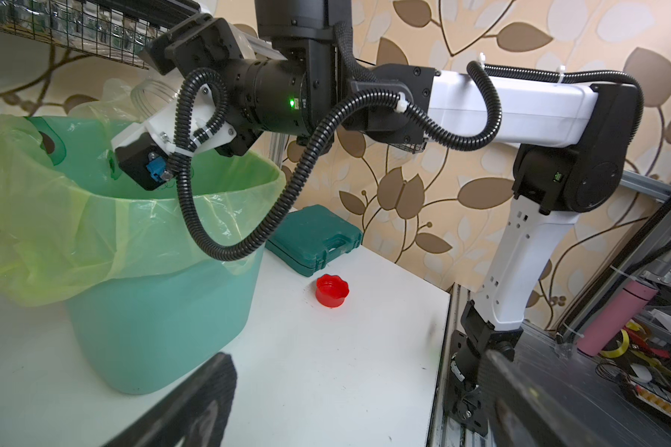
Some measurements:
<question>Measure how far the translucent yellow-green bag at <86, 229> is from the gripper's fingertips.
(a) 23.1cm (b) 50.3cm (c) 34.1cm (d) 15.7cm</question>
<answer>(a) 23.1cm</answer>
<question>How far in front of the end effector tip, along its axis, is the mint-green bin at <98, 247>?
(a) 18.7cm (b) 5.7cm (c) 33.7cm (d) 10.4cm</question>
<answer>(d) 10.4cm</answer>
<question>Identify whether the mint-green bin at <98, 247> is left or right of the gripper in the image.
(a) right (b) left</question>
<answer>(b) left</answer>
